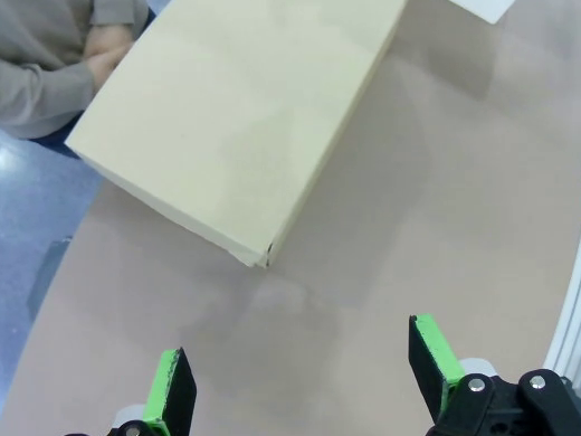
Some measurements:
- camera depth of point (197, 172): 0.33 m.
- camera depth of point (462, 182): 0.47 m.
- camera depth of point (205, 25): 0.36 m.
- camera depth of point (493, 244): 0.46 m.
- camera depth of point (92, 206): 0.44 m.
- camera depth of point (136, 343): 0.42 m.
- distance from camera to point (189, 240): 0.44 m.
